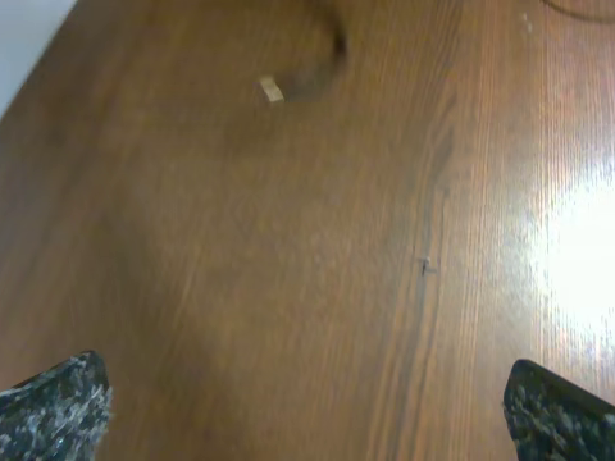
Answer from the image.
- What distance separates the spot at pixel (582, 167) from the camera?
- 31.9 cm
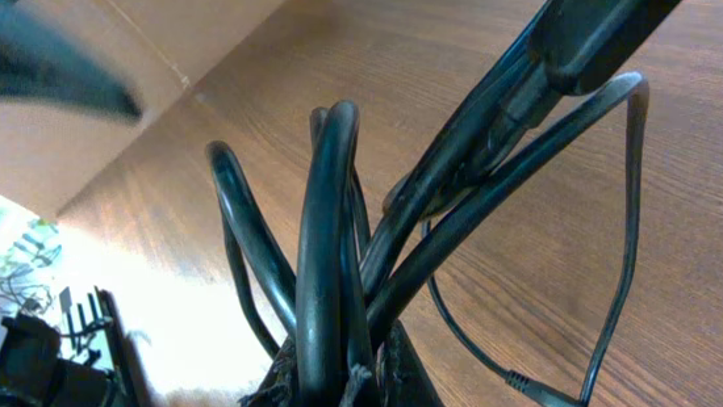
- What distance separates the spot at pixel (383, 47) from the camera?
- 66.7 cm
